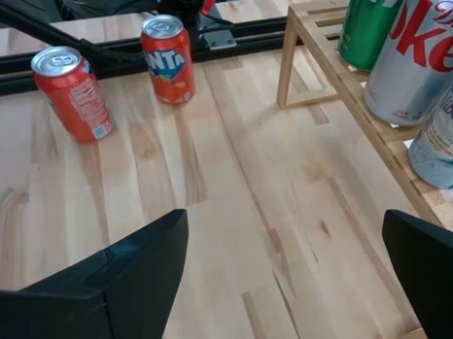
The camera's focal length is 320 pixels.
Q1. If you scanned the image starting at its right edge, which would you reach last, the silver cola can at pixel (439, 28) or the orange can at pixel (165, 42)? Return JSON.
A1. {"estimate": "the orange can"}

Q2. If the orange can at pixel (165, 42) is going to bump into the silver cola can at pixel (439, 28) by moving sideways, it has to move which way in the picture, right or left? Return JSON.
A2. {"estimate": "right"}

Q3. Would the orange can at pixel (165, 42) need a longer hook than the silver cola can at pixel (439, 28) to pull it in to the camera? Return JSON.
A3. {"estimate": "yes"}

